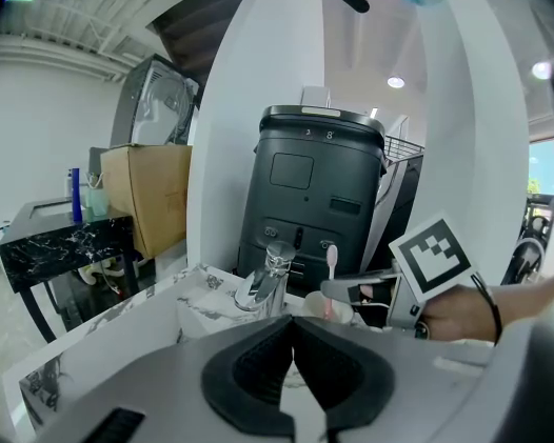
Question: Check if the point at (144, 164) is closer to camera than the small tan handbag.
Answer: This image doesn't seem to have a small tan handbag in it.

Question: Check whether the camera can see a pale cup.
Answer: Yep.

